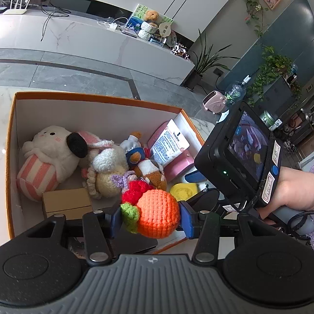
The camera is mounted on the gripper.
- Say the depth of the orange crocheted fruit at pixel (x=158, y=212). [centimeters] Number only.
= 13
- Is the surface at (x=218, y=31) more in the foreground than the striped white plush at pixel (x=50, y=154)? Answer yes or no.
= No
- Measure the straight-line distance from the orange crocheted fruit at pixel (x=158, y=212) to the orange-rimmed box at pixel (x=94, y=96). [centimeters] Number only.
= 17
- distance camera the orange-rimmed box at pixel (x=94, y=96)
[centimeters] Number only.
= 22
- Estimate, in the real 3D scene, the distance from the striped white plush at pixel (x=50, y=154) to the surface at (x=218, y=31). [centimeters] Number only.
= 208
